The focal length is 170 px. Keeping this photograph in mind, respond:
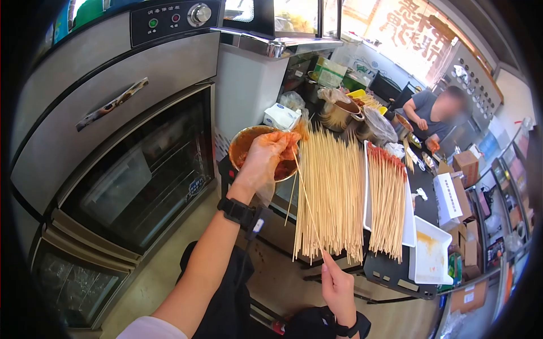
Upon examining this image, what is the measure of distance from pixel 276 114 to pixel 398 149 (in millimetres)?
589

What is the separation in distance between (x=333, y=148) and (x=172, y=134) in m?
0.58

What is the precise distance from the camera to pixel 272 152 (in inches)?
11.81

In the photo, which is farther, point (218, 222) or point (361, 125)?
point (361, 125)

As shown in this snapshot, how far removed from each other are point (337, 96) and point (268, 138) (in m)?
0.42

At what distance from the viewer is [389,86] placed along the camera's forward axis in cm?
179.2

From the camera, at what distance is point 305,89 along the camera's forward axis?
78.6 centimetres

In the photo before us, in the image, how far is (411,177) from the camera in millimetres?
677

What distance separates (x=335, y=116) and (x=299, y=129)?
0.589 ft

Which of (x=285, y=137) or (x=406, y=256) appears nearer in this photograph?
(x=285, y=137)

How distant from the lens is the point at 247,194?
296 mm

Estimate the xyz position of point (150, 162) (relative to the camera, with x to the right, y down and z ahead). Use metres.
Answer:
(-0.477, -0.030, 0.540)

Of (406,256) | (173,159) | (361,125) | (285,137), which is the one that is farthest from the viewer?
(173,159)

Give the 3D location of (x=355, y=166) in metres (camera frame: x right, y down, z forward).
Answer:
(0.282, -0.012, 0.565)

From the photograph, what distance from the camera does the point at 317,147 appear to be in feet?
1.91

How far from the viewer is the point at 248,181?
0.28m

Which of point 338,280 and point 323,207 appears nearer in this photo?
point 338,280

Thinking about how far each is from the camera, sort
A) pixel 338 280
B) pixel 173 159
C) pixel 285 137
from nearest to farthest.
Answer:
pixel 338 280, pixel 285 137, pixel 173 159

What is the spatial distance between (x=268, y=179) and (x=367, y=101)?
1.00 metres

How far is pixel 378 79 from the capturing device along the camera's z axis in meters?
1.79

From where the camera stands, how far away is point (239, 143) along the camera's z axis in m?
0.40

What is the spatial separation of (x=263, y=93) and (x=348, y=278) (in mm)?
518

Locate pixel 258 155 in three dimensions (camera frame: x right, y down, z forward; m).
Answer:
(-0.028, -0.025, 0.298)
